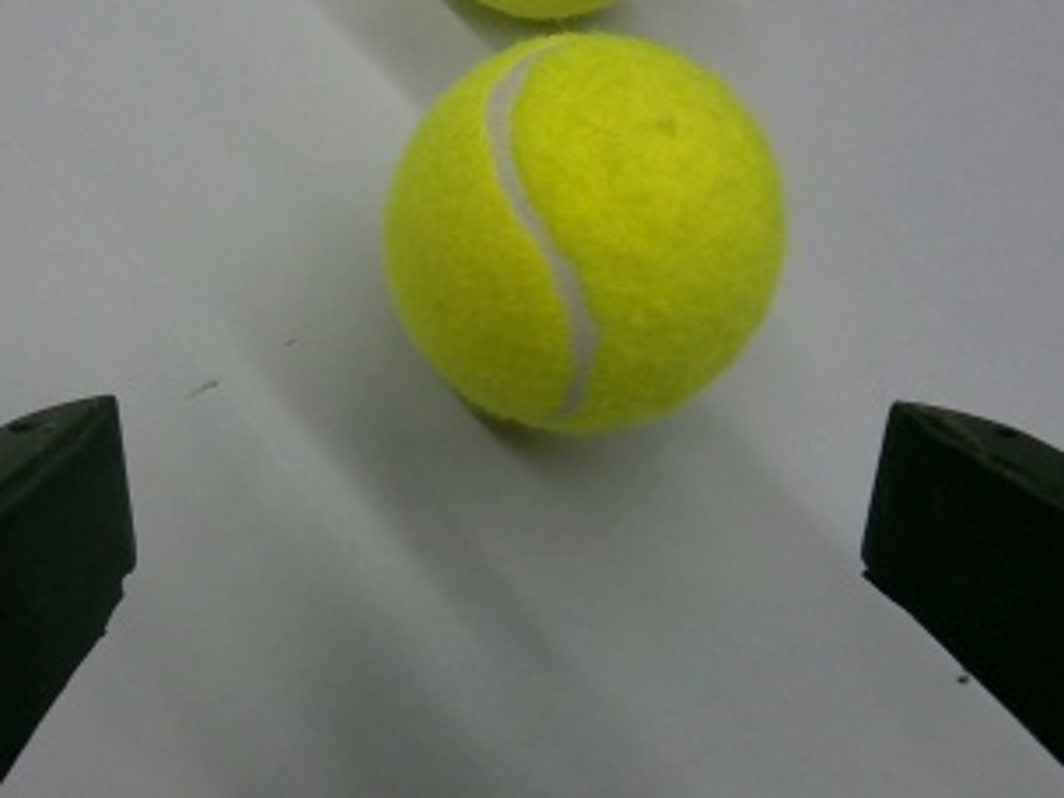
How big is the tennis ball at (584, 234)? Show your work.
True size ≈ 6.0 cm
Edge pixels: (584, 36), (584, 432)
Size in the image = 432 − 36 = 396 px
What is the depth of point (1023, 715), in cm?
7.1
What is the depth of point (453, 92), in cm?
11.9
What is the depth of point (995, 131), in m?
0.206
